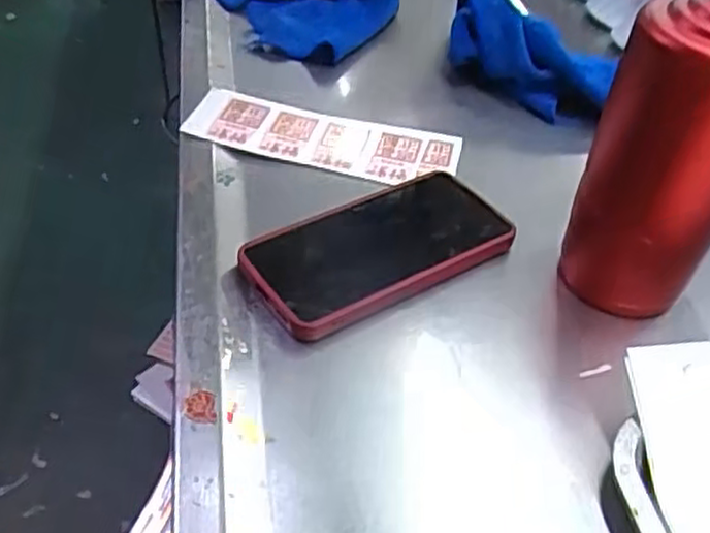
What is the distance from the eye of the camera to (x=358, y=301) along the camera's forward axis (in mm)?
442

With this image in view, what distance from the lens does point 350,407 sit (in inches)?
15.81

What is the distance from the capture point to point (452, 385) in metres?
0.414

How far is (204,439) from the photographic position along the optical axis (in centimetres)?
37.9

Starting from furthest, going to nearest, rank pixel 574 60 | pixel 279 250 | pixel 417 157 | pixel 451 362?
pixel 574 60 → pixel 417 157 → pixel 279 250 → pixel 451 362

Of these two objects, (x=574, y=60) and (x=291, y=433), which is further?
(x=574, y=60)

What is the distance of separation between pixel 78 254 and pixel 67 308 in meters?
0.149

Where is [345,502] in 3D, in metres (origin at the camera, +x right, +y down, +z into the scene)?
(-0.005, 0.112, 0.365)

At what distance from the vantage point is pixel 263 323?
17.35 inches

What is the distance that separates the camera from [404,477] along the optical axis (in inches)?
14.76

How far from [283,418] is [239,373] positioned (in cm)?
3.8

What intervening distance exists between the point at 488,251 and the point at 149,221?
1.069m

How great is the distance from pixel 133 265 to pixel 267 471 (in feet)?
3.670

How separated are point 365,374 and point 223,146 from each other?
0.762 ft

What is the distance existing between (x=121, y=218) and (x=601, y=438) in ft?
4.095

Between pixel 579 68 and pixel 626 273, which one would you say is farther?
pixel 579 68

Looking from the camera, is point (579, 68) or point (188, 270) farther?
point (579, 68)

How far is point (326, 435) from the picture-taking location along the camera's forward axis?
15.34 inches

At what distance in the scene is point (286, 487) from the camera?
1.205ft

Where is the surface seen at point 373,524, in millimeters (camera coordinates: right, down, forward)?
(8, 119, 356)

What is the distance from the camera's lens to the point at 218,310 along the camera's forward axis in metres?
0.443

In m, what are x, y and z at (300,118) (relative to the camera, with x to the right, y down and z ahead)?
(-0.042, -0.115, 0.595)

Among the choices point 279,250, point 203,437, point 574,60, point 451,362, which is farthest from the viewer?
point 574,60
